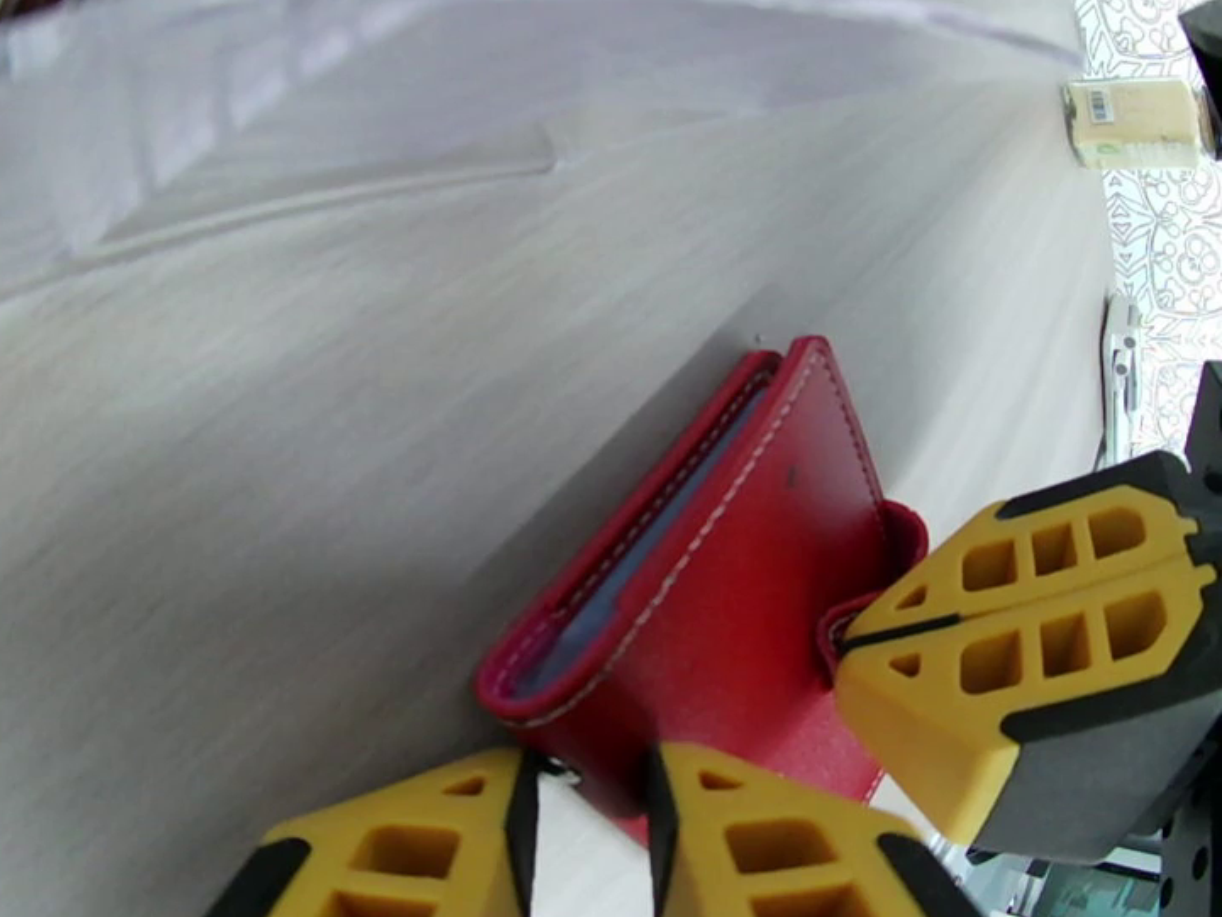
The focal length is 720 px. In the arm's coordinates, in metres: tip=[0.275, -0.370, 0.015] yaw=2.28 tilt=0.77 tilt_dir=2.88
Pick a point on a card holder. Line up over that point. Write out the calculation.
Card holder: at (722, 641)
Where the gripper would land: (583, 793)
Offset right in the image ≈ 0.019 m
Offset up in the image ≈ 0.021 m
Image right, in the arm's axes = (cos(yaw), sin(yaw)) = (cos(2.28), sin(2.28)) = (-0.651, 0.759)
Image up, in the arm's axes = (-sin(yaw), cos(yaw)) = (-0.759, -0.651)
Move = offset right × image right + offset up × image up = 0.019 × (-0.651, 0.759) + 0.021 × (-0.759, -0.651) = (-0.028, 0.001) m
New position = tip + move = (0.275, -0.370) + (-0.028, 0.001) = (0.247, -0.369) m
Distance to move = √((-0.028)² + 0.001²) = 0.028 m
Lined up to begin with (within 0.02 m)? 0.028 ≥ 0.02, so no
